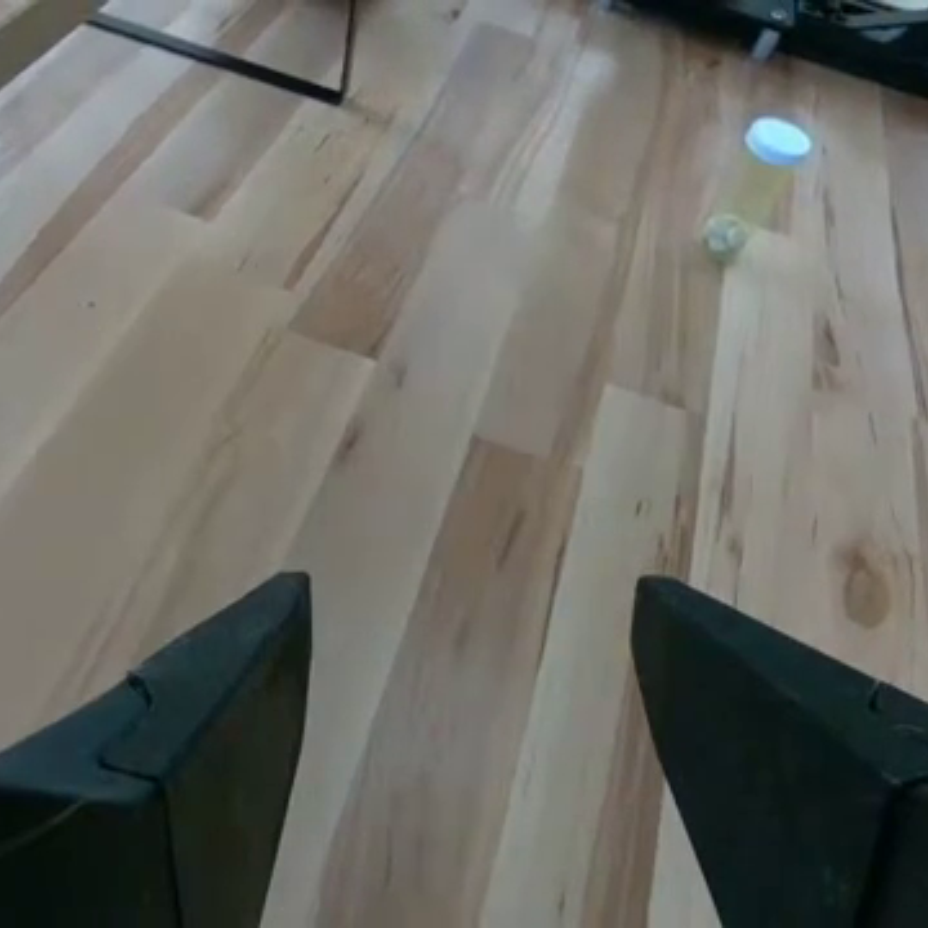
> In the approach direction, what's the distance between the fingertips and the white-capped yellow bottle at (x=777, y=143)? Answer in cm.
Something like 28.1 cm.
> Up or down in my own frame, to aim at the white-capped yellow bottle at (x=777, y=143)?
Looks like up.
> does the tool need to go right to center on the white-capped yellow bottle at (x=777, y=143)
Yes
